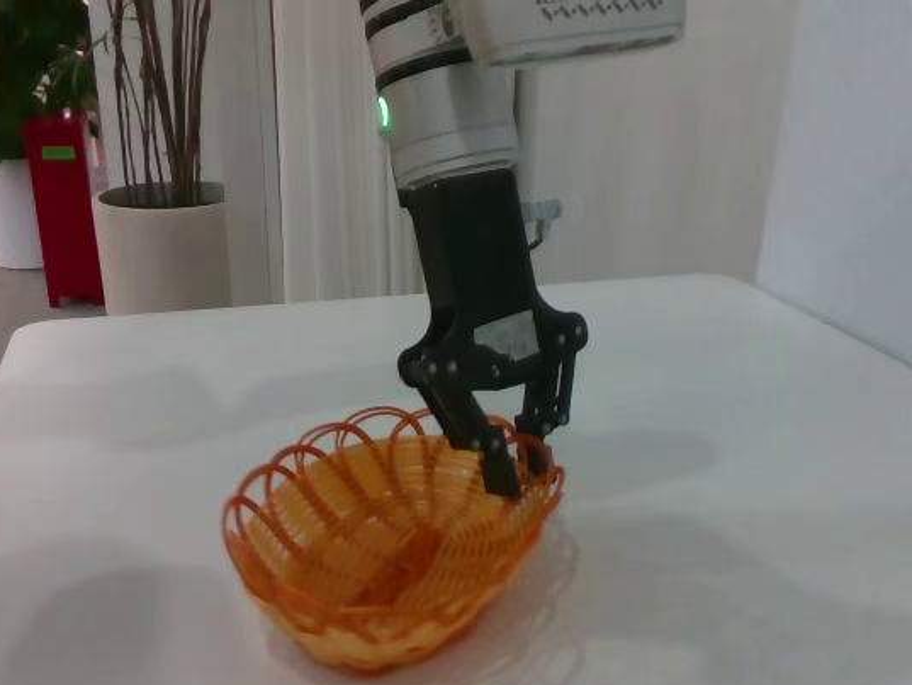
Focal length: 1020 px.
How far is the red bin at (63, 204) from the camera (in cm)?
298.4
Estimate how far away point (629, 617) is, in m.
0.414
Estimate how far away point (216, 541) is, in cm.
48.1
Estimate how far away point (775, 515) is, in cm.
48.8
